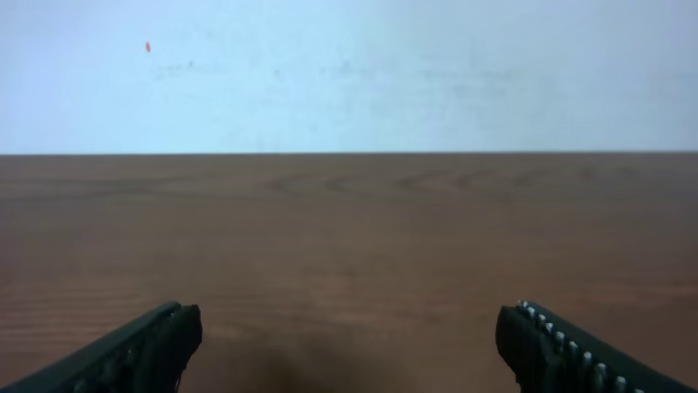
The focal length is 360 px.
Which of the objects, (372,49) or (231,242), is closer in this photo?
(231,242)

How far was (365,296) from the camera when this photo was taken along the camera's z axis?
14.40 inches

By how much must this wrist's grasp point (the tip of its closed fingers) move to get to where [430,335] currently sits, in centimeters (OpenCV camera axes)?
(7.5, 9.7, 23.7)

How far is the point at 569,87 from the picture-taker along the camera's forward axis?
61.5 centimetres

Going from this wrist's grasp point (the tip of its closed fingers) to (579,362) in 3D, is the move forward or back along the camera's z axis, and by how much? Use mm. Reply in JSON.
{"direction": "back", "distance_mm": 29}

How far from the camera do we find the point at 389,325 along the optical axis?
0.34 metres

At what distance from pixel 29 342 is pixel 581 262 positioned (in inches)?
22.54

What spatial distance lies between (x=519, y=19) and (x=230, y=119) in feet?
1.57

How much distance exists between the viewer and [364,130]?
60.9cm

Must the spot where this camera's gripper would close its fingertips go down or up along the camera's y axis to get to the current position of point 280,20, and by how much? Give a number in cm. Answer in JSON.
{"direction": "up", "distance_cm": 28.3}

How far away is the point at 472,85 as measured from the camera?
589 millimetres

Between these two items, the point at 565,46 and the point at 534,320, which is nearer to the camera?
the point at 534,320

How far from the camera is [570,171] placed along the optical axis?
24.32 inches

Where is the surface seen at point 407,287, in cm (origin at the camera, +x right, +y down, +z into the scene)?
(5.9, 9.7, 37.9)

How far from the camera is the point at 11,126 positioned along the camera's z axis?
1.738 feet

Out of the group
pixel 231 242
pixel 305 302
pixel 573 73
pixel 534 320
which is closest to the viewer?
pixel 534 320

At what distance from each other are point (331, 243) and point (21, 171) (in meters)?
0.48

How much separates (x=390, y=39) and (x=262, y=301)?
41.3 centimetres

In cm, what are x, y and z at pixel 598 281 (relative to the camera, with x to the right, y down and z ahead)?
(28.3, 9.6, 40.3)

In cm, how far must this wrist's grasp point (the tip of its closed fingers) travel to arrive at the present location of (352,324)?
25.7

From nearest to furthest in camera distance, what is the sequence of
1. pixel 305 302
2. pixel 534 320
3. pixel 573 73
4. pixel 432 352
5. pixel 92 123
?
pixel 534 320 → pixel 432 352 → pixel 305 302 → pixel 92 123 → pixel 573 73

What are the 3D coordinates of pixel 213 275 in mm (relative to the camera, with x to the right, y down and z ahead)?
(-147, 84, 376)

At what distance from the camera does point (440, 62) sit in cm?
56.1

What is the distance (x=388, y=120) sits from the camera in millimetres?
604

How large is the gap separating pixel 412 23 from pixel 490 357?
453mm

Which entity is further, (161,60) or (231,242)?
(161,60)
